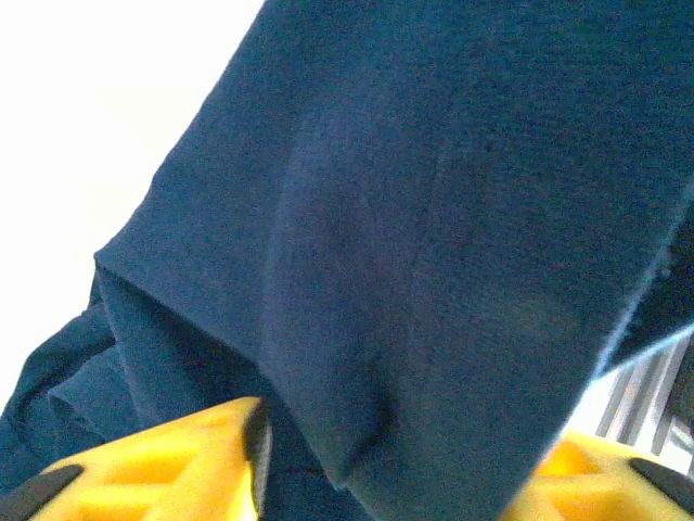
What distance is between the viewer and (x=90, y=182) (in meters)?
0.316

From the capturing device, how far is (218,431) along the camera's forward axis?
7.5 centimetres

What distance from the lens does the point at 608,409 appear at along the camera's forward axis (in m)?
0.313

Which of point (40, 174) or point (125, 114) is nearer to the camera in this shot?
point (40, 174)

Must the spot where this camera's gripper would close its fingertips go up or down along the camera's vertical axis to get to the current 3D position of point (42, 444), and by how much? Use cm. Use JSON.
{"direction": "down", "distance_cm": 6.4}

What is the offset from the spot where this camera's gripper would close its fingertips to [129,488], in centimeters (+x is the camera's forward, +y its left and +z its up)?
(-3.4, 3.2, 0.3)

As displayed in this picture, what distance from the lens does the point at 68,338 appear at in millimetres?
243

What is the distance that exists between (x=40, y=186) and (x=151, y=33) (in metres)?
0.183

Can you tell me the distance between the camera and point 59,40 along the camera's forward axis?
0.369 m

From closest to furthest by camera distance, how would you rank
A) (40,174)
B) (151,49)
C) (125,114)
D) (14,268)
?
1. (14,268)
2. (40,174)
3. (125,114)
4. (151,49)

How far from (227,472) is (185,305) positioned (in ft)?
0.142

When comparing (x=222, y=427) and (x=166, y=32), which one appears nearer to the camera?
(x=222, y=427)

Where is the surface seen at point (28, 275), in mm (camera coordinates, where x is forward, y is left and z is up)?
(280, 211, -10)

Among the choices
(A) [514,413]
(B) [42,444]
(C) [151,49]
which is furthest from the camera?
(C) [151,49]

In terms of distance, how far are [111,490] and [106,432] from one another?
0.163 metres

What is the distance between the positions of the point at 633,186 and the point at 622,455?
1.83 inches

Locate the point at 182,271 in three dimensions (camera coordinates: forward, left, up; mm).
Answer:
(95, 37, -3)

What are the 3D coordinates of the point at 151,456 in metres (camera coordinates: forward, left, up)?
(0.068, 0.032, -0.032)

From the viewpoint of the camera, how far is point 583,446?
6.7 centimetres

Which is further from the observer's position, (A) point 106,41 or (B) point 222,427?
(A) point 106,41

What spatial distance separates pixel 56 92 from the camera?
0.345 m

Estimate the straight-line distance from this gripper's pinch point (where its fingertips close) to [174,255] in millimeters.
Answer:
54

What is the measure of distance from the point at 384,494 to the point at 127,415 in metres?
0.170

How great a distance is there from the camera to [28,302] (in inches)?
10.73

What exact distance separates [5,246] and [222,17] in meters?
0.287

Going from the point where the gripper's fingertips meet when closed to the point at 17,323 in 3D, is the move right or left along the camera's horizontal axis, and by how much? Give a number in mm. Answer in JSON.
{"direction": "left", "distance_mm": 209}

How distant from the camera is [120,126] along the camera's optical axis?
0.343m
